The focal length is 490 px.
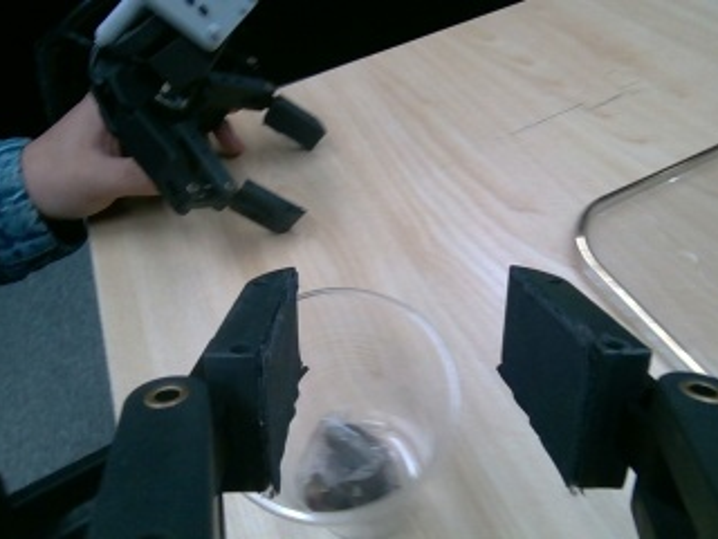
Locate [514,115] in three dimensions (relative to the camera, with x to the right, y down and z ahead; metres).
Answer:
(0.112, -0.110, 0.349)

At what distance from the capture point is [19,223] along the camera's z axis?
0.955ft

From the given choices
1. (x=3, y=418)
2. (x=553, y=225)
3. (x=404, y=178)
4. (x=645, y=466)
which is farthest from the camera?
(x=3, y=418)

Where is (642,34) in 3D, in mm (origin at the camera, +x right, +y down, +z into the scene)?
(231, -191, 393)

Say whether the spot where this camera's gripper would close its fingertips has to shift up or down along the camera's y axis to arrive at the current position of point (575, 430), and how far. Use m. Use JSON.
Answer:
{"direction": "down", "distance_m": 0.018}

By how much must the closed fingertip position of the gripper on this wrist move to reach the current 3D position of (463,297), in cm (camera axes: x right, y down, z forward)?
(4.6, 0.8, 14.8)

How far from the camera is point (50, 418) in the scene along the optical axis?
97.8cm

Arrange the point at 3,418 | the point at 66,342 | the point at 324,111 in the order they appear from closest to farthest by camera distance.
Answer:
the point at 324,111 < the point at 3,418 < the point at 66,342

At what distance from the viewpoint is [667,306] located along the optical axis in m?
0.24

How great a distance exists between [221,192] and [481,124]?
191 mm

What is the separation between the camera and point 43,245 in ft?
1.00

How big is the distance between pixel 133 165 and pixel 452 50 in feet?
0.91

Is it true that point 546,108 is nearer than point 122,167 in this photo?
No

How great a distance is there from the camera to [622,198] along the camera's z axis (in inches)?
11.36

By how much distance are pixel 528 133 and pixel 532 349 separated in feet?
0.92

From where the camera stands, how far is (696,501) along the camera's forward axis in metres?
0.05

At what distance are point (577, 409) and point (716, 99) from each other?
0.36 m

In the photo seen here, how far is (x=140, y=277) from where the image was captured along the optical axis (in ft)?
0.97

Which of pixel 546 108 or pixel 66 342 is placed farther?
pixel 66 342

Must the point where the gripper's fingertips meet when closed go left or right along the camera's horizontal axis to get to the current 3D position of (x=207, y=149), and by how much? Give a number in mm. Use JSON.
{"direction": "left", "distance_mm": 93}

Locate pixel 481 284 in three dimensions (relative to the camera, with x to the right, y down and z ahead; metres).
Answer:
(0.066, 0.008, 0.264)

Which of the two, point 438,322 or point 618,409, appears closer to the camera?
point 618,409

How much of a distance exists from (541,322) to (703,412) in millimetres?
29

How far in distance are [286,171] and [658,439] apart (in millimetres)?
304

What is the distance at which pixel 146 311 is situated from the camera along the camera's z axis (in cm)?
28.0

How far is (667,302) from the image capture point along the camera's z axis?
24.4 cm

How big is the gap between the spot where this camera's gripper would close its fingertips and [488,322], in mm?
150
